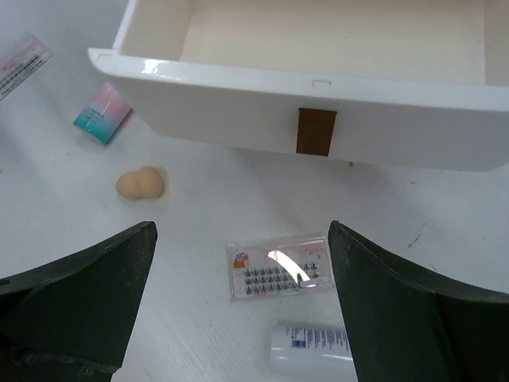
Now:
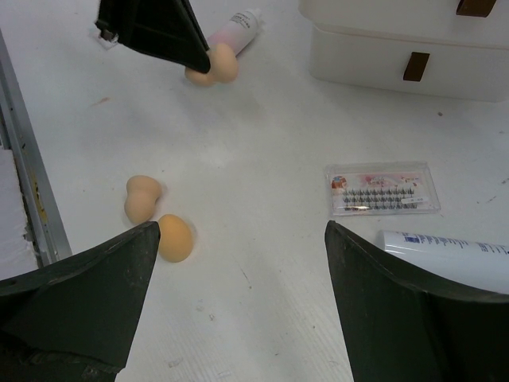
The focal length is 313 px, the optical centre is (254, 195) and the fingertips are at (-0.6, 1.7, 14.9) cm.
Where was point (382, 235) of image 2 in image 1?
[270, 337]
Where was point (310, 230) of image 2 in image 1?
[212, 318]
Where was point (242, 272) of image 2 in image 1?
[145, 371]
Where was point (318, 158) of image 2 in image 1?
[222, 232]
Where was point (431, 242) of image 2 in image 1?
[317, 345]
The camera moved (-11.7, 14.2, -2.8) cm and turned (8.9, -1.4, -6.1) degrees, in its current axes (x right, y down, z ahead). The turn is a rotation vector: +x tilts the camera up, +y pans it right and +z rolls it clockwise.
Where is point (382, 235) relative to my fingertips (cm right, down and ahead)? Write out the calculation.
In image 1: (270, 337)
Lens distortion: small
Without the rotation = (270, 337) rotated by (-8.9, 1.4, 6.1) degrees = (260, 402)
Parallax in y = 402 - 235 = 167 px
Pixels from centre = 402 - 195 = 207 px
Depth = (focal length * move down - pixels from centre * move ahead) / parallax = (313 * 14.2 - 207 * (-2.8)) / 167 = (4444.6 - (-579.6)) / 167 = 5024.2 / 167 = 30.1 cm
Right of the camera = (x - centre x) * depth / focal length = (382 - 254) * 30.1 / 313 = 12.3 cm
Down from the camera = (y - centre y) * depth / focal length = (235 - 195) * 30.1 / 313 = 3.8 cm
From the fingertips = (right, down, depth) - fingertips = (12.3, 3.8, 30.1) - (-0.6, 1.7, 14.9) = (12.9, 2.1, 15.2) cm
Between the fingers? no
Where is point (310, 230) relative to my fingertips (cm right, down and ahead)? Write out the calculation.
In image 1: (212, 318)
Lens distortion: small
Without the rotation = (212, 318) rotated by (-8.9, 1.4, 6.1) degrees = (200, 372)
Parallax in y = 372 - 230 = 142 px
Pixels from centre = 372 - 195 = 177 px
Depth = (focal length * move down - pixels from centre * move ahead) / parallax = (313 * 14.2 - 177 * (-2.8)) / 142 = (4444.6 - (-495.6)) / 142 = 4940.2 / 142 = 34.8 cm
Right of the camera = (x - centre x) * depth / focal length = (310 - 254) * 34.8 / 313 = 6.2 cm
Down from the camera = (y - centre y) * depth / focal length = (230 - 195) * 34.8 / 313 = 3.9 cm
From the fingertips = (right, down, depth) - fingertips = (6.2, 3.9, 34.8) - (-0.6, 1.7, 14.9) = (6.8, 2.2, 19.9) cm
Between the fingers? no
